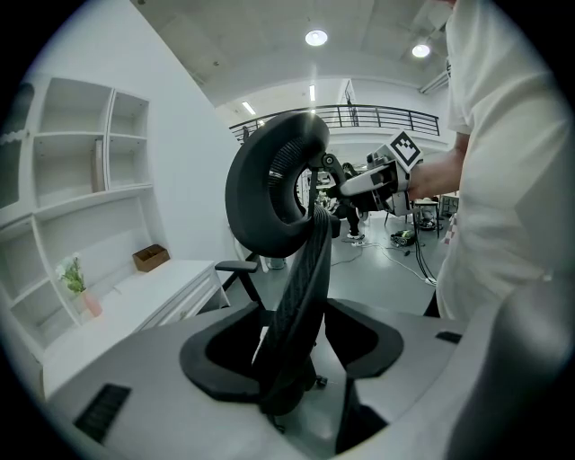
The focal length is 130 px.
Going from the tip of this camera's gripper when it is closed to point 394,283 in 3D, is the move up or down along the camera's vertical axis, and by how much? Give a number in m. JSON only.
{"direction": "down", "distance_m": 0.562}

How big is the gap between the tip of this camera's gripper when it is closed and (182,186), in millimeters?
1339

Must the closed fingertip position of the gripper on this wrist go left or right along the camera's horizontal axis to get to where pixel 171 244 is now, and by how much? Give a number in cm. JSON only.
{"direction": "left", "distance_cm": 85.8}

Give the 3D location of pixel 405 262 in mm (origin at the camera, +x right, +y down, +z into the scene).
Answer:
(1669, 454, 1565)

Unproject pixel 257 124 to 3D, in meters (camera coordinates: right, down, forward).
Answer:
(-1.119, -3.782, 4.000)

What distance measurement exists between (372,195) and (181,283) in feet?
2.568

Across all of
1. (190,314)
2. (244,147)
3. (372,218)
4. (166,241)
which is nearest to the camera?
(244,147)

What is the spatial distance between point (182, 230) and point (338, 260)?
6.624 ft

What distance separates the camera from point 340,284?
151.4 cm

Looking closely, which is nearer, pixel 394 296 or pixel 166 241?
pixel 166 241

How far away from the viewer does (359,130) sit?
324.5 cm

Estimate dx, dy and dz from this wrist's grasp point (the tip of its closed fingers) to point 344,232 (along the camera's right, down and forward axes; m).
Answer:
(1.350, -0.027, 3.069)

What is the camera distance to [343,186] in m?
0.213

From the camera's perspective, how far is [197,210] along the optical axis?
46.26 inches

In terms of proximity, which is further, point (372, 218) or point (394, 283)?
point (372, 218)

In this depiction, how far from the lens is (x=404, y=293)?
112.1 cm

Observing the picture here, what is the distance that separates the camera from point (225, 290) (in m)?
1.578

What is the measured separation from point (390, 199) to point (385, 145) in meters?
0.101

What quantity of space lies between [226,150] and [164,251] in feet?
5.654

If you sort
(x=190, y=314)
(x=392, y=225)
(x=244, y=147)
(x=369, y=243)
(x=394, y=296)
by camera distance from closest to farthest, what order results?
(x=244, y=147), (x=190, y=314), (x=394, y=296), (x=369, y=243), (x=392, y=225)

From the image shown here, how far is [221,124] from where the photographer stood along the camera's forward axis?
5.224 ft

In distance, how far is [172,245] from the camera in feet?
2.637

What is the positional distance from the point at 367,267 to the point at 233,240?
1.950 metres

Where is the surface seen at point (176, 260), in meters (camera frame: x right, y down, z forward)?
(-0.757, 0.201, 0.748)

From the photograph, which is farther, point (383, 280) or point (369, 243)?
point (369, 243)

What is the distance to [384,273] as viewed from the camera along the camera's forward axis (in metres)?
1.509

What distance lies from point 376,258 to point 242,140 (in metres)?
5.541
